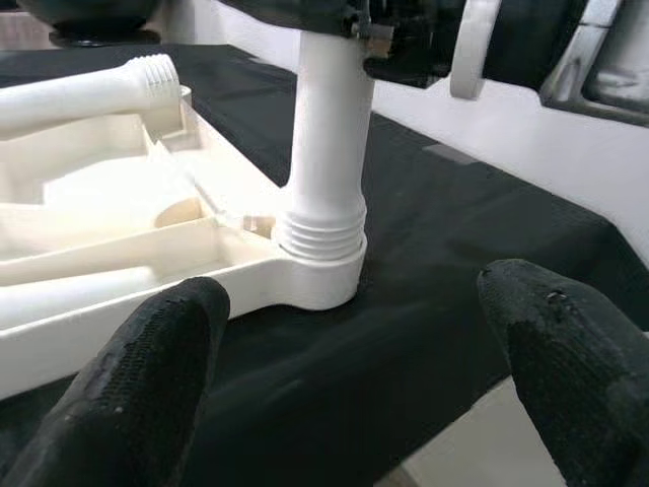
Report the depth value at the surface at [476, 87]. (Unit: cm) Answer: around 14.8 cm
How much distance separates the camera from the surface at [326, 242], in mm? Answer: around 228 mm
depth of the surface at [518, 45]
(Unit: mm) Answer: around 137 mm
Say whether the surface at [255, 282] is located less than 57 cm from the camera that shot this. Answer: yes
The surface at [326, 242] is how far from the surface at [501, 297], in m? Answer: around 0.146 m
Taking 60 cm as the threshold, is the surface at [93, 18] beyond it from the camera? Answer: yes
